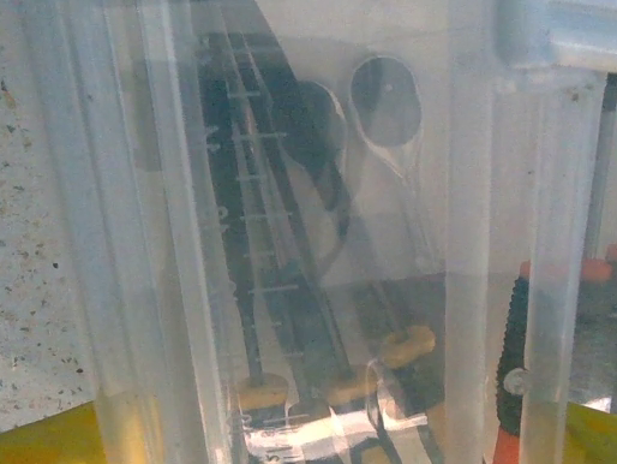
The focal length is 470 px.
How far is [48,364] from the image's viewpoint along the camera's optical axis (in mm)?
192

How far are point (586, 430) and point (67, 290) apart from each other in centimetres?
18.1

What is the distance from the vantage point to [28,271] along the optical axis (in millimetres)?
184

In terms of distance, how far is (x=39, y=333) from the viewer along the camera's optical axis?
189mm

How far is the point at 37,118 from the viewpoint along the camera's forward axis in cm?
17.2

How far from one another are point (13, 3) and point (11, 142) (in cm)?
4.6

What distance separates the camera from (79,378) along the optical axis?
0.19 m

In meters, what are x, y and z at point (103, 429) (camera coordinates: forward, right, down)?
(0.077, -0.034, 0.033)

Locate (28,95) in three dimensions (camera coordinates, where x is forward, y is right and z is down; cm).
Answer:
(17.1, -9.8, -4.7)

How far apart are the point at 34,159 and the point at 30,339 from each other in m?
0.07

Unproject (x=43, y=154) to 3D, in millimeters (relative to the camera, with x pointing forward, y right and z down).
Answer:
(175, -95, -28)

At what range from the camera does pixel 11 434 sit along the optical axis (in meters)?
0.08

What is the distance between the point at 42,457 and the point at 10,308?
5.47 inches

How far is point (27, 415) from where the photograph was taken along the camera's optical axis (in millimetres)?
196

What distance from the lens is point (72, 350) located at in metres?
0.19

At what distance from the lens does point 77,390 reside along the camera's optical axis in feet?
0.64
